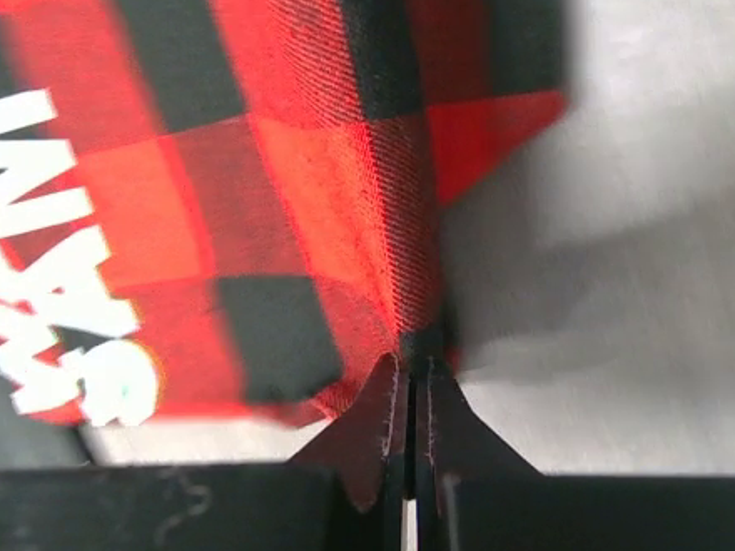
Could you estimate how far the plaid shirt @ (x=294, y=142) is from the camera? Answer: about 15.7 cm
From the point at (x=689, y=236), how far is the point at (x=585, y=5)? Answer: about 5.8 cm
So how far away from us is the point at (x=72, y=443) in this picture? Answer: about 34.8 cm
